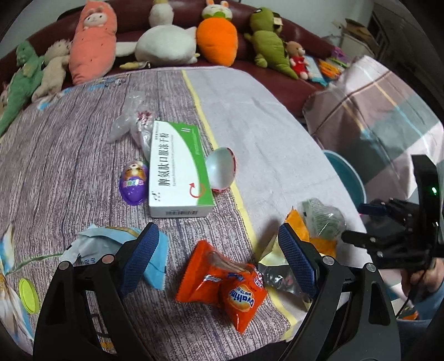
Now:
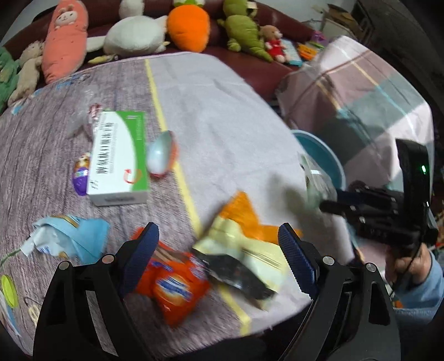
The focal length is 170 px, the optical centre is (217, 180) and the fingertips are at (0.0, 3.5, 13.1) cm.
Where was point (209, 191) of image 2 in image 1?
[262, 207]
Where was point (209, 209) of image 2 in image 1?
[262, 224]
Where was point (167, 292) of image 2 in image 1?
[236, 301]
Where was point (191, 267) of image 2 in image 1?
[254, 277]
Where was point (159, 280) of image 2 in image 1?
[231, 290]
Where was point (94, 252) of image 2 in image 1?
[159, 265]
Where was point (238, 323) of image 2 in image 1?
[287, 325]
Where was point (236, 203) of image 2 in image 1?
[288, 219]
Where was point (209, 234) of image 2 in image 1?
[273, 248]
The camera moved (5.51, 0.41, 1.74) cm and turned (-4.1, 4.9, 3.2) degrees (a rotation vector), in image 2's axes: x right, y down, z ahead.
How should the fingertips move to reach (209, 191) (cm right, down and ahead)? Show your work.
In image 1: (262, 207)
Lens distortion: small
With the camera's turn undone = (262, 207) rotated by (4.1, -4.9, -3.2) degrees = (248, 192)
Parallax in x = 248 - 209 = 39 px
Pixels from centre = 248 - 217 = 31 px
Depth = (focal length * move right - pixels from centre * move ahead) / parallax = (170 * 5.51 - 31 * 1.74) / 39 = (936.7 - 53.94) / 39 = 882.76 / 39 = 22.6 cm
Right of the camera = (x - centre x) * depth / focal length = (209 - 217) * 22.6 / 170 = -1.1 cm
Down from the camera = (y - centre y) * depth / focal length = (191 - 180) * 22.6 / 170 = 1.5 cm
Offset = (right, down, depth) - fingertips = (-1.1, 1.5, 22.6) - (0.0, 3.5, 13.1) = (-1.1, -2.0, 9.5) cm
Between the fingers? no
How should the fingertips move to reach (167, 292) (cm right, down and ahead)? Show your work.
In image 1: (236, 301)
Lens distortion: too large to triangulate
Depth by eye: about 11.8 cm
Right of the camera: about -4.3 cm
Down from the camera: about 9.6 cm
Offset = (right, down, depth) - fingertips = (-4.3, 9.6, 11.8) - (0.0, 3.5, 13.1) = (-4.3, 6.1, -1.3) cm
Between the fingers? no
